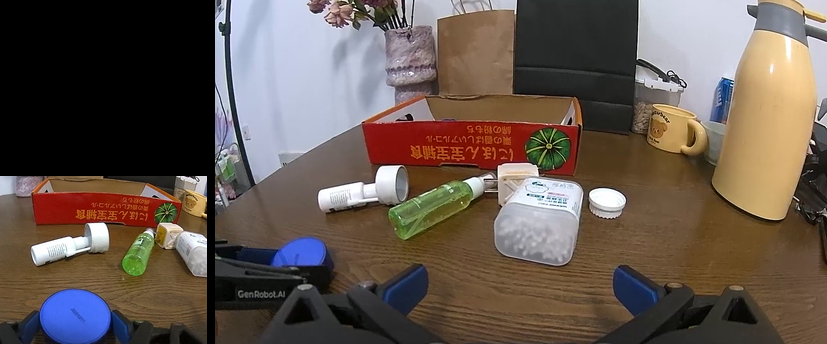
From where this photo was taken, how far away is pixel (x=80, y=215)? No need to be exact. Approximately 35 cm.
Distance to the red cardboard tray @ (x=106, y=209) exceeds distance to the white spray bottle @ (x=70, y=248) by how much? No need to be exact. Approximately 11 cm.
Taking depth into account, what's the distance between the white spray bottle @ (x=70, y=248) and the green bottle @ (x=139, y=254)? No need to be exact. Approximately 10 cm.
how far past the round blue tin @ (x=75, y=320) is the green bottle @ (x=139, y=254), depth-wise
No need to be exact. Approximately 8 cm.
Which is closest to the camera between the cream plug adapter @ (x=168, y=234) and pixel (x=202, y=275)? Pixel (x=202, y=275).
In terms of distance to the camera, which is greater: pixel (x=132, y=327) or pixel (x=100, y=303)? Pixel (x=100, y=303).
Relative to pixel (x=143, y=319), how far back does pixel (x=10, y=230) sit? No need to be exact. Approximately 15 cm.
